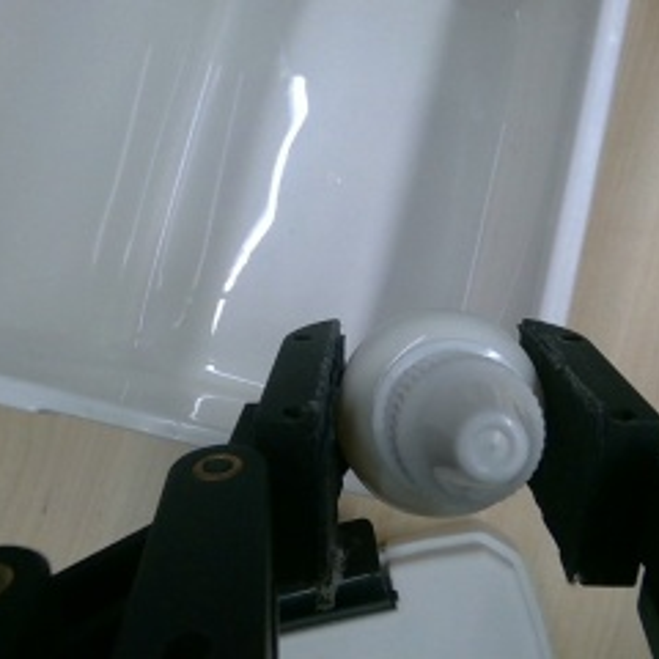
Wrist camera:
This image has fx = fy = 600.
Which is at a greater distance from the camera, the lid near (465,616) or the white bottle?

The lid

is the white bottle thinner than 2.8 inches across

Yes

